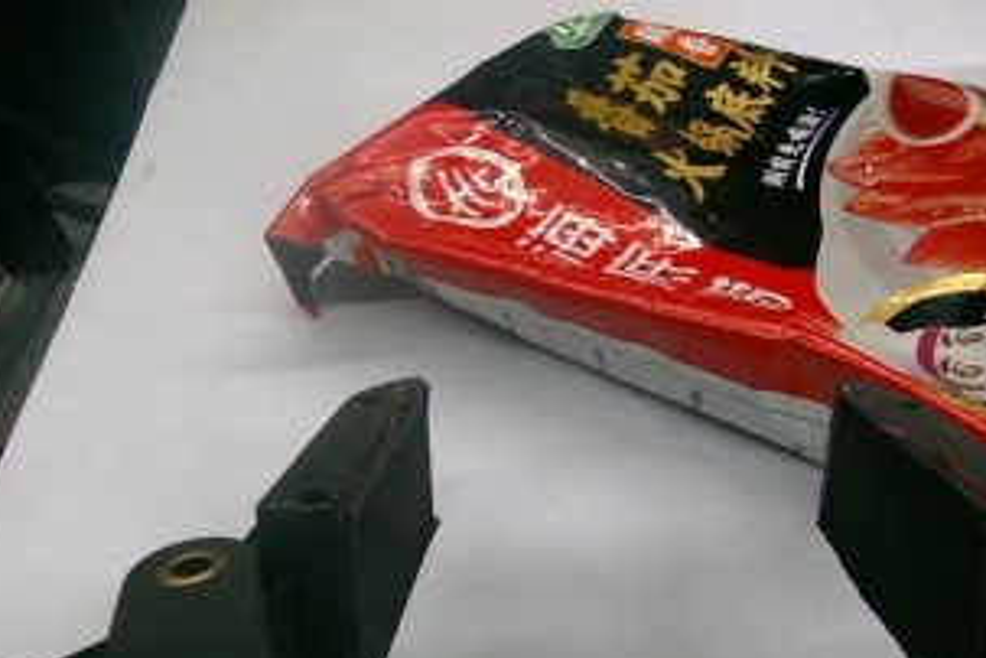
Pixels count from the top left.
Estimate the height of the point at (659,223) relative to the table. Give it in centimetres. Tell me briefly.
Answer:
Its height is 2.3cm.
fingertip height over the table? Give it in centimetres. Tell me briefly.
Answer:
The drop is 2.9cm.
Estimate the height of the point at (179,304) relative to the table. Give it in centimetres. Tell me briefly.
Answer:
Its height is 0.0cm.
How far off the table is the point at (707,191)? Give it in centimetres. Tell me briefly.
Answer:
It's 2.3cm up.
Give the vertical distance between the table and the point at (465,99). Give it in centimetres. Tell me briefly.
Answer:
Its height is 3.4cm.
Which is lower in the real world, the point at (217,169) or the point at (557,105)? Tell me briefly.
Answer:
The point at (217,169) is lower.
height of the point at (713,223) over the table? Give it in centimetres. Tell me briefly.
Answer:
Its height is 2.2cm.
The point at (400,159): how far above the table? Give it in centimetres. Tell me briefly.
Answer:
Its height is 3.3cm.
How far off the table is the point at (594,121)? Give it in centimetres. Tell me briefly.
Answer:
It's 3.0cm up.
